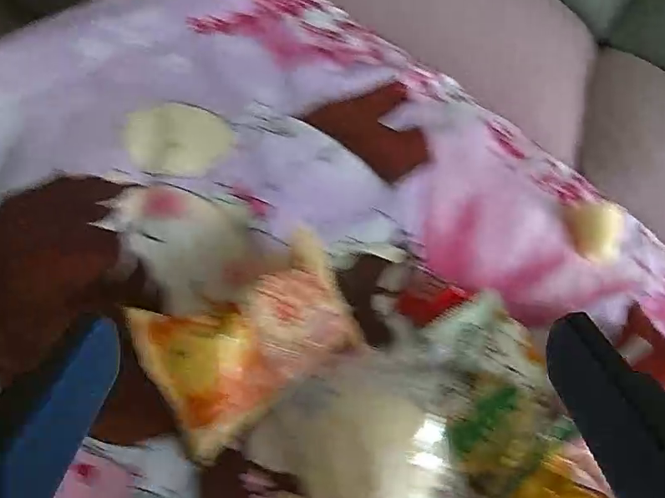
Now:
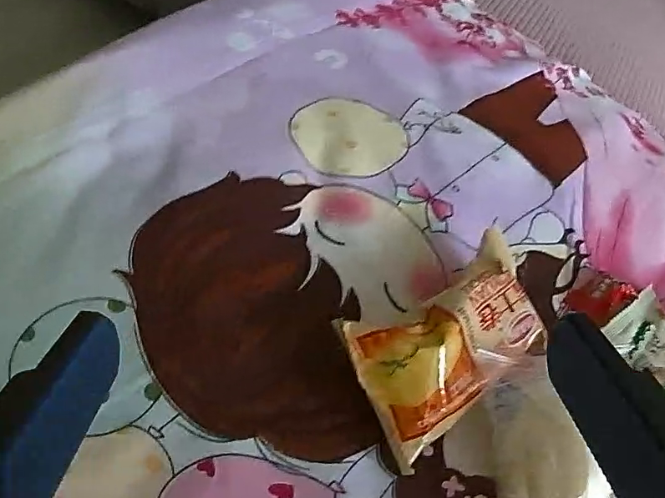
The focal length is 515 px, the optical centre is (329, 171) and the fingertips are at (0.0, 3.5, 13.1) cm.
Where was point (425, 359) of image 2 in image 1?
[208, 350]
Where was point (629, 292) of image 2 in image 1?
[458, 294]
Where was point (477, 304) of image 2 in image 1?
[272, 300]
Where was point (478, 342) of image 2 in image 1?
[270, 337]
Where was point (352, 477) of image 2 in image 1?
[149, 462]
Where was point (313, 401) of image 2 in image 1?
[120, 387]
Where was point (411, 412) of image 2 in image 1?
[198, 402]
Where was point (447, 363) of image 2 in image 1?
[238, 356]
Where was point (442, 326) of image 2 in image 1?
[228, 319]
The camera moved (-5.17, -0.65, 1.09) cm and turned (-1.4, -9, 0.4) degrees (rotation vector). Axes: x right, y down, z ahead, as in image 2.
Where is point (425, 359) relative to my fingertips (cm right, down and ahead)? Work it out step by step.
In image 1: (208, 350)
Lens distortion: too large to triangulate
Depth by eye: about 18.3 cm
Right of the camera: about 3.6 cm
Down from the camera: about 7.1 cm
From the fingertips = (right, down, depth) - fingertips = (3.6, 7.1, 18.3) - (0.0, 3.5, 13.1) = (3.6, 3.6, 5.2) cm
If I closed now, would that point be between the fingertips? no
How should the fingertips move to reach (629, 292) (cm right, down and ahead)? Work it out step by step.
In image 1: (458, 294)
Lens distortion: too large to triangulate
Depth by eye: about 24.7 cm
Right of the camera: about 16.8 cm
Down from the camera: about 6.8 cm
From the fingertips = (right, down, depth) - fingertips = (16.8, 6.8, 24.7) - (0.0, 3.5, 13.1) = (16.8, 3.3, 11.6) cm
If I closed now, would that point be between the fingertips? no
